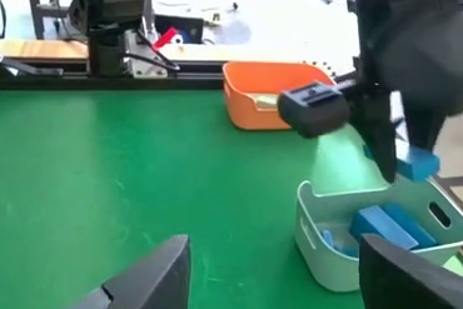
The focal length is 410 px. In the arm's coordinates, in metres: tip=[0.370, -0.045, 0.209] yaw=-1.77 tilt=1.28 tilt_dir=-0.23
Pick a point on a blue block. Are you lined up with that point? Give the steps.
Blue block: pixel (371, 222)
Where the gripper would land if lowered vertically: below the picture
Offset right in the picture ≈ 0.134 m
Offset up in the picture ≈ 0.220 m
Picture right, in the arm's axes = (cos(yaw), sin(yaw)) = (cos(-1.77), sin(-1.77)) = (-0.198, -0.980)
Picture up, in the arm's axes = (-sin(yaw), cos(yaw)) = (0.980, -0.198)
Move = offset right × picture right + offset up × picture up = 0.134 × (-0.198, -0.980) + 0.220 × (0.980, -0.198) = (0.189, -0.175) m
Goal = tip + move = (0.370, -0.045) + (0.189, -0.175) = (0.559, -0.220) m
Length of the move = √(0.189² + (-0.175)²) = 0.258 m
Lined up (within 0.02 m)? 0.258 ≥ 0.02, so no
